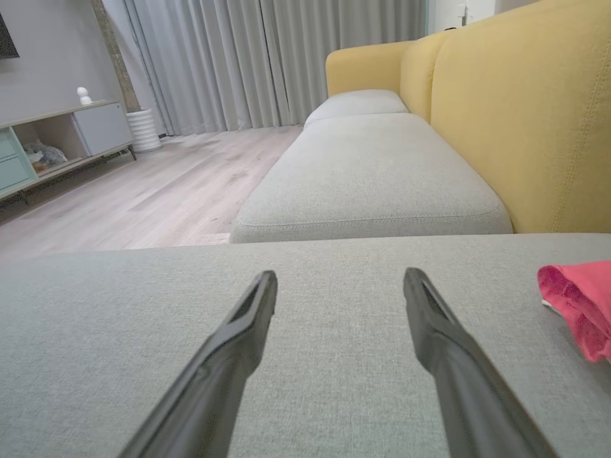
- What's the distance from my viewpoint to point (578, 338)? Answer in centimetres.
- roughly 19.9 centimetres
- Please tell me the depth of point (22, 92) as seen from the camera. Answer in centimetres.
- roughly 234.3 centimetres
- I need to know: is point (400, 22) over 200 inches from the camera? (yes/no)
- no
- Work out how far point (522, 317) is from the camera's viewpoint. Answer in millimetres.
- roughly 253 millimetres
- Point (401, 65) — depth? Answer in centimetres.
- roughly 241.6 centimetres
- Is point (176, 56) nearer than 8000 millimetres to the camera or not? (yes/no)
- yes
